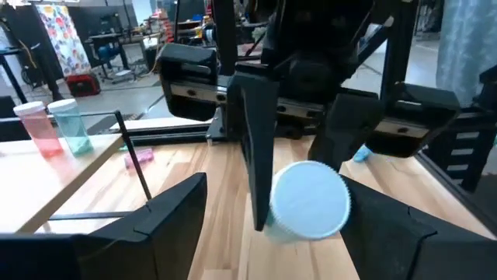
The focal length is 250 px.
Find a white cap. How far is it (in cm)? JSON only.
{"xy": [309, 204], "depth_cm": 8.3}
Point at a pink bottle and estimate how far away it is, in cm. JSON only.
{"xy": [29, 111], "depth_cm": 28.0}
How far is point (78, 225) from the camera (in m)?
0.41
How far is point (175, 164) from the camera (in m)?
0.56
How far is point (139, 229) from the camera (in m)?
0.06
